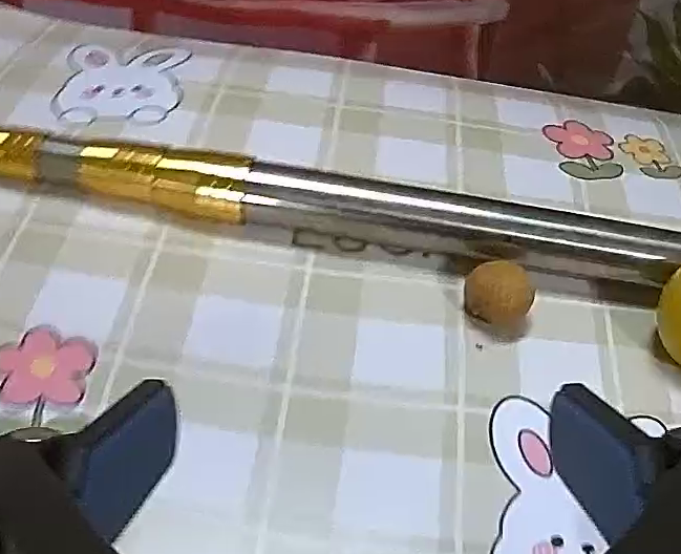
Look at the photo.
Operator: What's the range from the camera to point (524, 72) in centimeters? Digits only.
Robot: 65.1
Operator: How far is point (234, 209) from me, looking through this camera in centimeters? Digits only.
Robot: 33.6
Operator: How far away from the viewer does point (324, 398) sit in centimeters? Digits only.
Robot: 29.1
Operator: Report the depth value at point (245, 304). Answer in centimeters. Digits only.
Robot: 31.8
Operator: Figure out whether point (60, 497) or point (517, 120) is nearer the camera.
Robot: point (60, 497)
Operator: Depth of point (461, 2) from the viewer in centimeters? Digits only.
Robot: 60.4
Operator: what is distance between point (234, 209) and point (461, 2)
Answer in centimeters. Digits only.
Robot: 36.0
